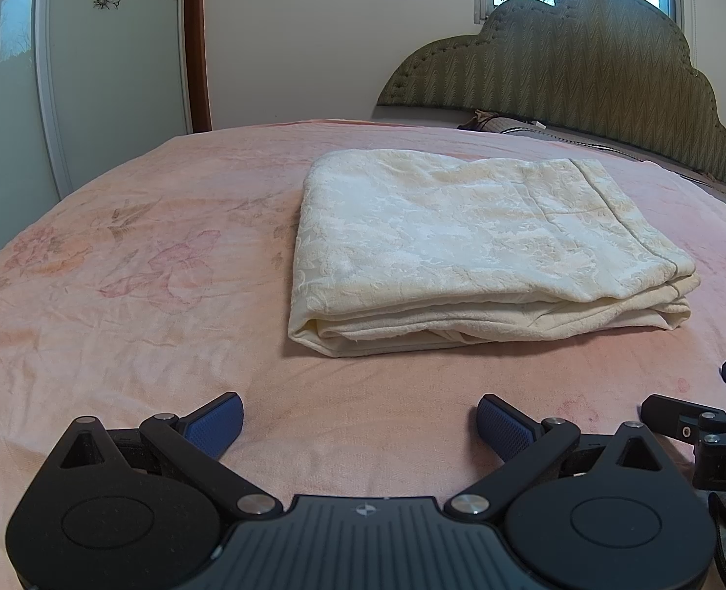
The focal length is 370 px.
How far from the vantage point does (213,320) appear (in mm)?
185

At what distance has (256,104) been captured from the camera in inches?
51.61

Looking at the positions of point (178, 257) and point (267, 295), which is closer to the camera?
point (267, 295)

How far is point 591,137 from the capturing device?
4.081 ft

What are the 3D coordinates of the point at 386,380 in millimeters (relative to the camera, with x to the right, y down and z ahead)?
(10, 37, 158)

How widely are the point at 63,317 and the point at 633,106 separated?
6.235 feet

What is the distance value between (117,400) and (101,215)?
0.262 metres

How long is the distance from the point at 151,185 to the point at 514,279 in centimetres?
40.0

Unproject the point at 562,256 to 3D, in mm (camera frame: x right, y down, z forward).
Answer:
(121, -25, 199)

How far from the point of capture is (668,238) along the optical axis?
308 millimetres

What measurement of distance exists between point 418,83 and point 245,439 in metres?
1.400

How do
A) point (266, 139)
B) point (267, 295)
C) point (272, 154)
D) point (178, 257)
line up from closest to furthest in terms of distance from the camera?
1. point (267, 295)
2. point (178, 257)
3. point (272, 154)
4. point (266, 139)

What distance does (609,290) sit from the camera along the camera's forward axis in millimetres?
168

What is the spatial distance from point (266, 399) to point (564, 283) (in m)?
0.151

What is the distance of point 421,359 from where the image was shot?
0.551 feet

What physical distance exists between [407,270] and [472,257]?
51 millimetres

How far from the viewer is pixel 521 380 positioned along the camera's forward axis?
158 mm

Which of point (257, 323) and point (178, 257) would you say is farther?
point (178, 257)

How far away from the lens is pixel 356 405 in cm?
14.7

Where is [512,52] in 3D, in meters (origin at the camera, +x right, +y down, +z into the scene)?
(0.571, -0.947, 1.096)

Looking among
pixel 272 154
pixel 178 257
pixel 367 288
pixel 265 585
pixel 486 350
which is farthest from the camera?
pixel 272 154

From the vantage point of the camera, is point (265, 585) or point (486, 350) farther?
point (486, 350)

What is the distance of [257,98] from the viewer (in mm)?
1293
